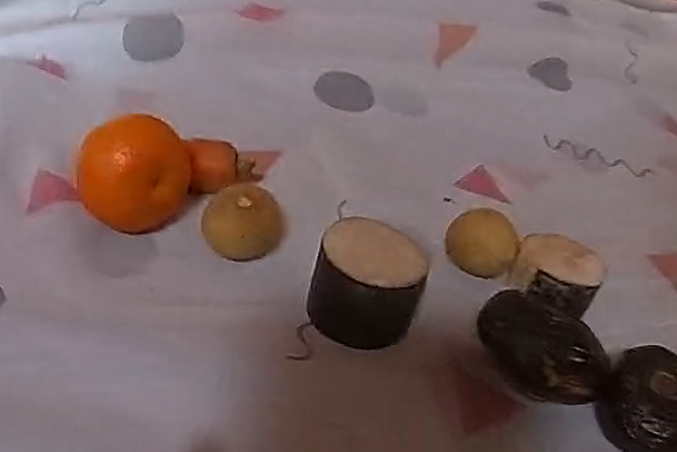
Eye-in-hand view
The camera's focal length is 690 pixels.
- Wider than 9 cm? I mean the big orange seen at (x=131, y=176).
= No.
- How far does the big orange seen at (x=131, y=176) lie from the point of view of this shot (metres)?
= 0.218
